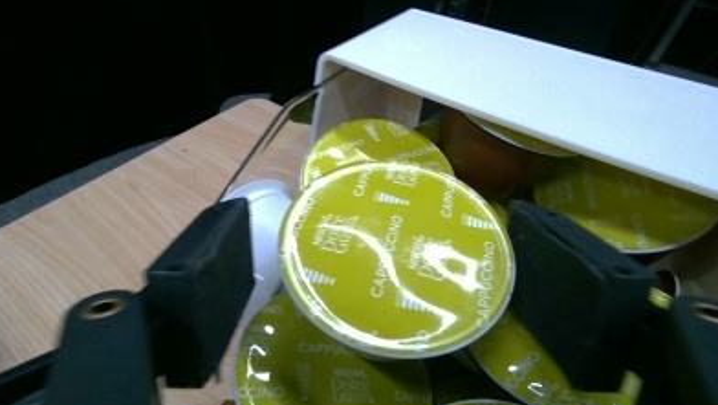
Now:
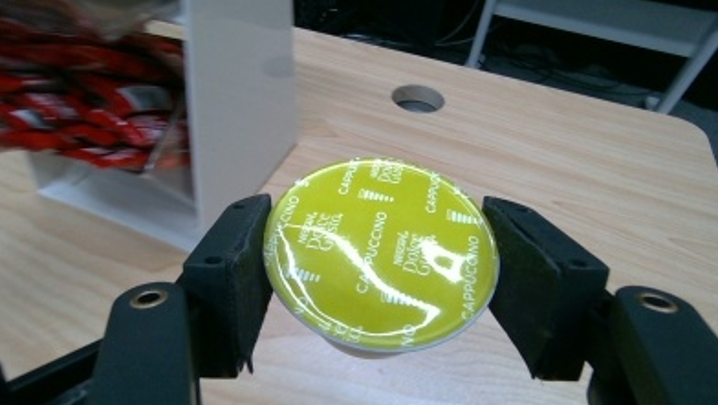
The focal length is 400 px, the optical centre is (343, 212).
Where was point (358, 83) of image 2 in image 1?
hidden
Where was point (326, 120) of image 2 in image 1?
hidden
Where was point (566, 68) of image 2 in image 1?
hidden
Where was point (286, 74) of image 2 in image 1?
hidden
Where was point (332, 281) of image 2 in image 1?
moved
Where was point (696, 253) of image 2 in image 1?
out of view
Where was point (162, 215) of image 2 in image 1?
out of view
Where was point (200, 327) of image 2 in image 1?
on the gripper
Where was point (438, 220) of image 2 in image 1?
moved
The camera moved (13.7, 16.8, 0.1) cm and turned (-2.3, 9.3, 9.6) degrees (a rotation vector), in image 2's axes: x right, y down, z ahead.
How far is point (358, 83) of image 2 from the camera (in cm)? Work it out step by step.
In image 1: hidden, so can't triangulate
Depth ≈ 38.8 cm
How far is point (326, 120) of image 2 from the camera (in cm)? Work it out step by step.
In image 1: hidden, so can't triangulate
Depth ≈ 34.4 cm
